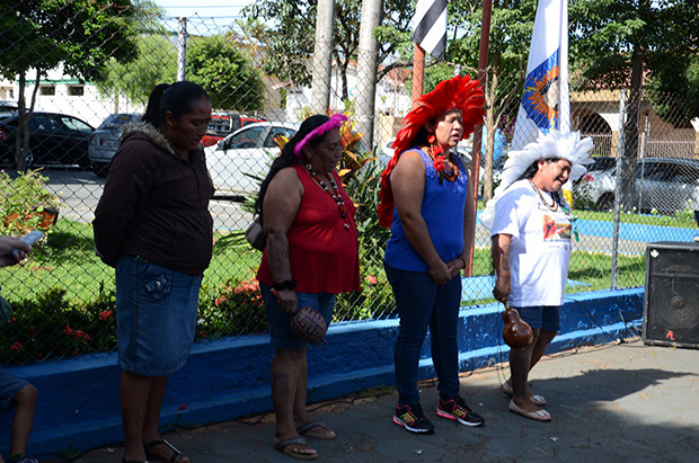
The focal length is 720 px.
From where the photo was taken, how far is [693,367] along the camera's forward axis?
6.19 m

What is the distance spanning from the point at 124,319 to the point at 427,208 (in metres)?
1.82

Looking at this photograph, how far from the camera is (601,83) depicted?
19.8 meters

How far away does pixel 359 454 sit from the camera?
402 centimetres

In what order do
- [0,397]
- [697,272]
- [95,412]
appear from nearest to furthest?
[0,397]
[95,412]
[697,272]

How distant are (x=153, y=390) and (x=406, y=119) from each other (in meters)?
2.11

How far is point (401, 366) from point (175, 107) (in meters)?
2.04

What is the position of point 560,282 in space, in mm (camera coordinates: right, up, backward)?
(1368, -328, -4668)

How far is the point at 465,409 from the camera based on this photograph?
179 inches

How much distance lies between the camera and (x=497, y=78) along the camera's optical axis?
64.2 ft

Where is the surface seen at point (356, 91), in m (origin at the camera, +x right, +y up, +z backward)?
(0.06, 1.19, -6.16)

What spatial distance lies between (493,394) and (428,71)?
20236 millimetres

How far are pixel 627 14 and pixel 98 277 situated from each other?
14.7 metres

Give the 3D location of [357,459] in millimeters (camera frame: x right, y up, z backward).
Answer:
(46, -1250, -3959)

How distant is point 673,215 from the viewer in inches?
643

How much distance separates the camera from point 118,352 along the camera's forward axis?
340 cm

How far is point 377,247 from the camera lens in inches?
243

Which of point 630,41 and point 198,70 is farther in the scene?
point 630,41

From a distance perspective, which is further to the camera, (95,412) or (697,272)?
(697,272)

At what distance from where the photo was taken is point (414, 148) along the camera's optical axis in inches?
171

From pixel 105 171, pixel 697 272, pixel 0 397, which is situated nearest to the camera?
pixel 0 397

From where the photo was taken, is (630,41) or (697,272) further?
(630,41)

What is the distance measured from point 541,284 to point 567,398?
1.12m
